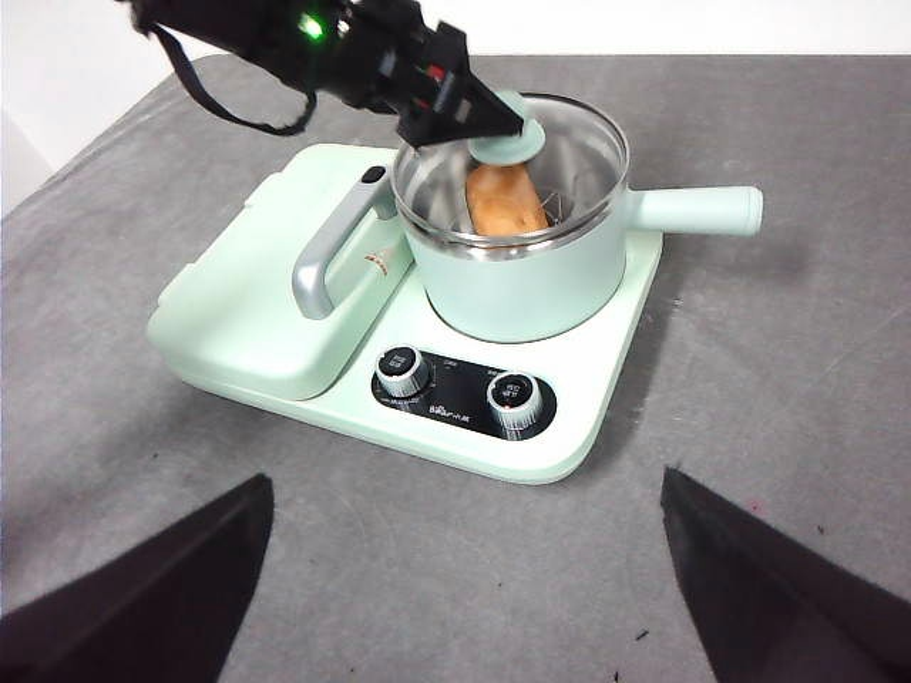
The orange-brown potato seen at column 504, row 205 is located 31.6 cm from the end effector's fingertips.
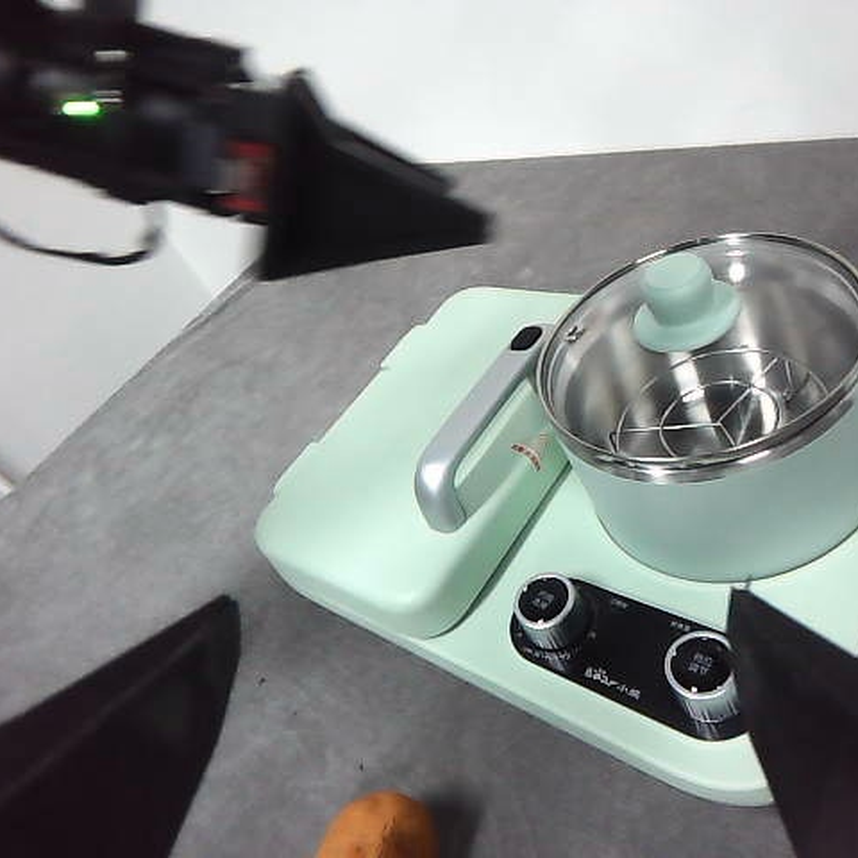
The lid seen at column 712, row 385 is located 33.0 cm from the end effector's fingertips.
